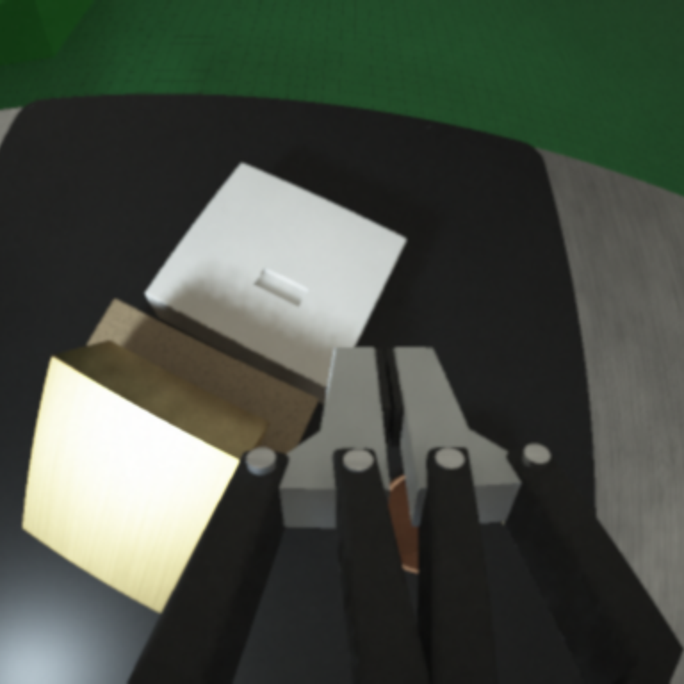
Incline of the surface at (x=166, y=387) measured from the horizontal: 60 degrees
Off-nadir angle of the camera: 21 degrees
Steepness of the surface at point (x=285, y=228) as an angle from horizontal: 0 degrees
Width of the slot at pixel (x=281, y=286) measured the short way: 1 centimeter
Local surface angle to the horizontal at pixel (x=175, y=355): 0 degrees
